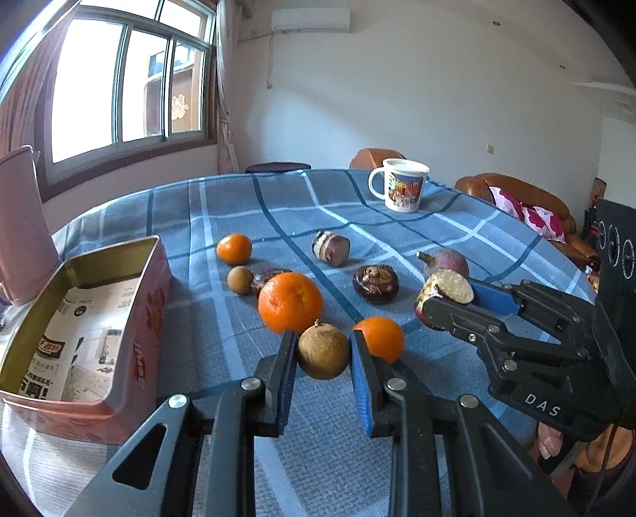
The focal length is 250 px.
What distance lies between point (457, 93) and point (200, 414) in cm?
300.3

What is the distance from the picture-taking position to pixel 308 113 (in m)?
2.113

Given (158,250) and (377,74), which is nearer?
(158,250)

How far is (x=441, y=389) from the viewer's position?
139 mm

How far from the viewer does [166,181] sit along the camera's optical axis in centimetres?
141.4

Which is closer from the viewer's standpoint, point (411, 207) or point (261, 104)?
point (411, 207)

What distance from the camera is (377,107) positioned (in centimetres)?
201.1

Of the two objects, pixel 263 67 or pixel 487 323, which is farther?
pixel 263 67

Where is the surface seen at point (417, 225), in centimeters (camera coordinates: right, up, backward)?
(17.4, 8.6, -40.5)

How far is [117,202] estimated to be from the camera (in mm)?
327

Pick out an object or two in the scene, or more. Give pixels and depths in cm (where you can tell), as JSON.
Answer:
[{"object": "open pink tin", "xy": [131, 318], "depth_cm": 11.9}, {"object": "dark water chestnut", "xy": [376, 279]}, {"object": "blue plaid tablecloth", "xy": [247, 223], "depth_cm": 36.3}, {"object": "printed mug", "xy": [404, 189], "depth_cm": 43.9}, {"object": "small brown longan", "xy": [323, 351], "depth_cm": 10.0}, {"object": "smaller orange", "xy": [380, 339], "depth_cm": 14.5}]

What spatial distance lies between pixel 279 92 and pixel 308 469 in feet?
9.096

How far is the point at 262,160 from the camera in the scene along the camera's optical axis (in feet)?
7.913

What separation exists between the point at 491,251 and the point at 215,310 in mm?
398

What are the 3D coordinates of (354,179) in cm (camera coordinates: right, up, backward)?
(7.6, 20.9, -50.9)

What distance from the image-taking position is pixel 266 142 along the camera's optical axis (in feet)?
7.560

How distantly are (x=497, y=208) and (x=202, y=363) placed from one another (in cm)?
53.7

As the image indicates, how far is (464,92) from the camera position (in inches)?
68.09
